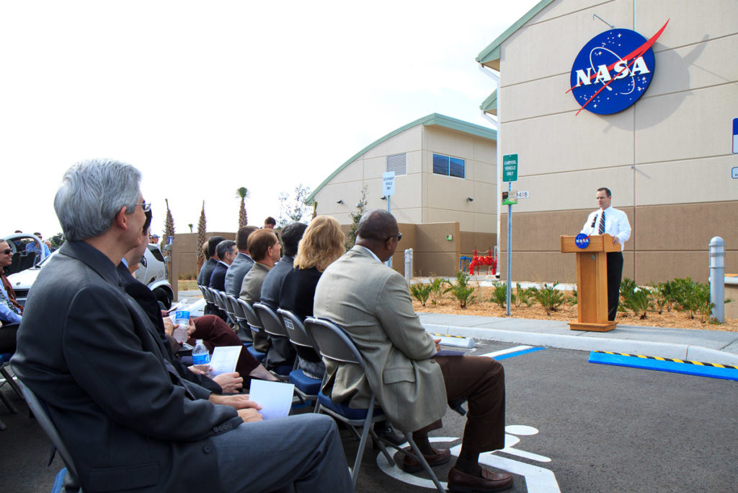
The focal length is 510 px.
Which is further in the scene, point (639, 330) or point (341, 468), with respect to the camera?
point (639, 330)

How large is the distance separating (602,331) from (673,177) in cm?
879

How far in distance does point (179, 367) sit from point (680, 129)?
15440 millimetres

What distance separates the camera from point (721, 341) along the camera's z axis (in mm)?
6660

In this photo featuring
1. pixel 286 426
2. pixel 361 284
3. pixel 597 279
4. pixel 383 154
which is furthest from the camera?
pixel 383 154

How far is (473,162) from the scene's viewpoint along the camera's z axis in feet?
95.5

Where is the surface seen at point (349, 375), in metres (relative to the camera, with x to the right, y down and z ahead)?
(-0.11, 0.73, 2.90)

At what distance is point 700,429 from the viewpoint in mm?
3914

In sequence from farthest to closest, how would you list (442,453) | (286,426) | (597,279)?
(597,279) → (442,453) → (286,426)

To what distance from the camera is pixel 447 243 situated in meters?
24.3

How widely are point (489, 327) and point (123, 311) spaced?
7482mm

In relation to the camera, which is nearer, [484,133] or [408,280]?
[408,280]

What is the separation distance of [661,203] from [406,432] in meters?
14.3

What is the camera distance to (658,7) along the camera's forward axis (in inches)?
561

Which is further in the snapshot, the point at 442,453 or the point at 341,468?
the point at 442,453

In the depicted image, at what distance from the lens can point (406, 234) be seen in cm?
2484

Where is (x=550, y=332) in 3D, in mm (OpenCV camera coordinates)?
(2762, 1302, 7805)

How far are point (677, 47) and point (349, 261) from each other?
14.9 meters

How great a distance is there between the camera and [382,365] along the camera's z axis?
9.16ft

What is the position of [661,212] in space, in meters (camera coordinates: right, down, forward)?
(8.19, -0.95, 14.38)

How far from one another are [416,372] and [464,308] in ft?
28.0

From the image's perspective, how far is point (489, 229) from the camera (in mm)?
30438

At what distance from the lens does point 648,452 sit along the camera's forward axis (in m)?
3.51
